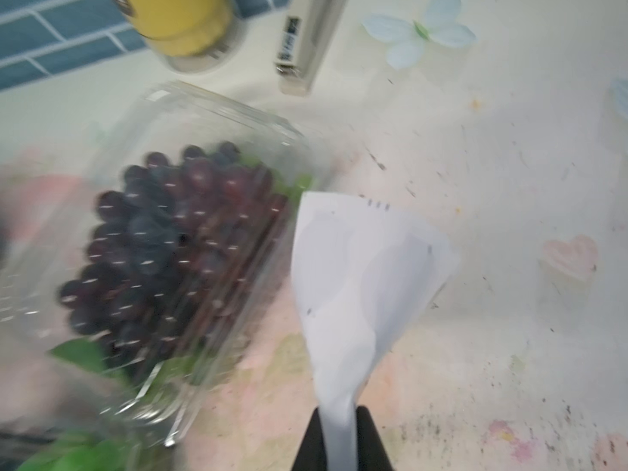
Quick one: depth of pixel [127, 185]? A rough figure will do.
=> 21 centimetres
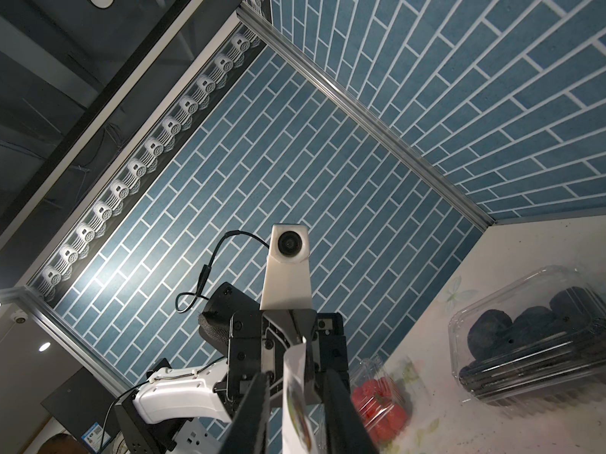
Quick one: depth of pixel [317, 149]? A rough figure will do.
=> 78 centimetres
